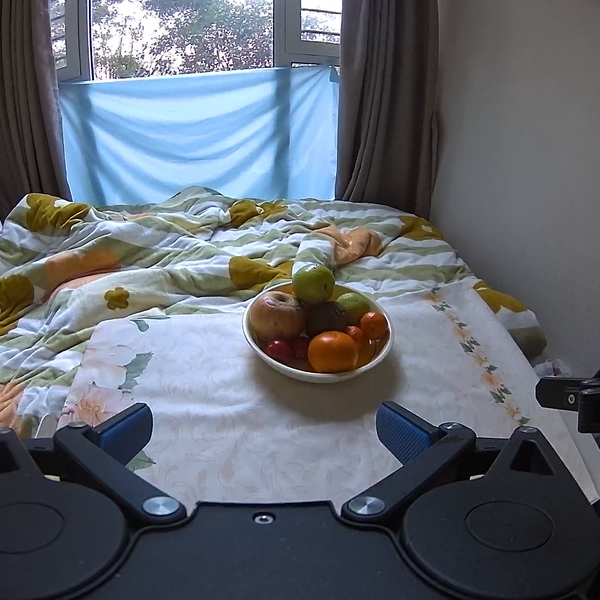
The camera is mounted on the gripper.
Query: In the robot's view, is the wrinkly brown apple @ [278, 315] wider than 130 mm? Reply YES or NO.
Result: NO
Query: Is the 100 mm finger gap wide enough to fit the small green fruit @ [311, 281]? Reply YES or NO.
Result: YES
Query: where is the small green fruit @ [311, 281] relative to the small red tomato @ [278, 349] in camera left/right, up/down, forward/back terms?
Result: 42 mm right, 81 mm up, 20 mm forward
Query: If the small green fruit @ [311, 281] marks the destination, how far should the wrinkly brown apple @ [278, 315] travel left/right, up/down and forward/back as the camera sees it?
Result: 42 mm right, 41 mm up, 12 mm forward
